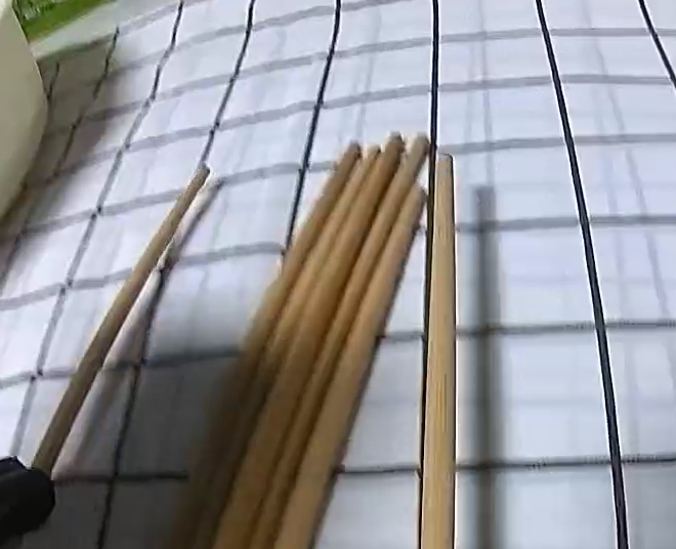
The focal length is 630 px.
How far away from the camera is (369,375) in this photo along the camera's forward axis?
6.64 inches

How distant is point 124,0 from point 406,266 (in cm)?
39.8

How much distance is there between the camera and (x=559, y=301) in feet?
0.547

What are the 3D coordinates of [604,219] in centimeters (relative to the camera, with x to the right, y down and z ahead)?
(8.0, -2.0, 18.1)

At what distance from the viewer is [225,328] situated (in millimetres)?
195

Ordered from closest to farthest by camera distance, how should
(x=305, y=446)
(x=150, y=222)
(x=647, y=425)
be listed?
(x=647, y=425) → (x=305, y=446) → (x=150, y=222)

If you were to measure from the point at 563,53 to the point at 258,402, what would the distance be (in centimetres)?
18.5

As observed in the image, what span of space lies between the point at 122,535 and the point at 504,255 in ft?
0.449

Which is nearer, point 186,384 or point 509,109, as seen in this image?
point 186,384

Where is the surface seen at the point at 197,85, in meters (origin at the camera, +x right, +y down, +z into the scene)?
(-0.070, -0.096, 0.299)

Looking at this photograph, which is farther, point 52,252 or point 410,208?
point 52,252

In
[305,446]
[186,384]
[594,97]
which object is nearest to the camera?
[305,446]

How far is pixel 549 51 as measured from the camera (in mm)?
244

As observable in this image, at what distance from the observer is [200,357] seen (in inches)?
7.52

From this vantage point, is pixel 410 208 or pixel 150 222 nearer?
pixel 410 208

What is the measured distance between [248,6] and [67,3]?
0.782 feet

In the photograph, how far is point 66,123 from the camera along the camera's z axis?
12.86 inches

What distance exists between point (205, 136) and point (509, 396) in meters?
0.178

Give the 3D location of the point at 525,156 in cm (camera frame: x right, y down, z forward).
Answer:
(6.2, -4.2, 20.7)

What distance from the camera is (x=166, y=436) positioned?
0.580ft

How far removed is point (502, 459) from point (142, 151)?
21.2cm

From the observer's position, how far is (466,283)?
0.179 meters

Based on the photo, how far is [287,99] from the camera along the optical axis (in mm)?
266
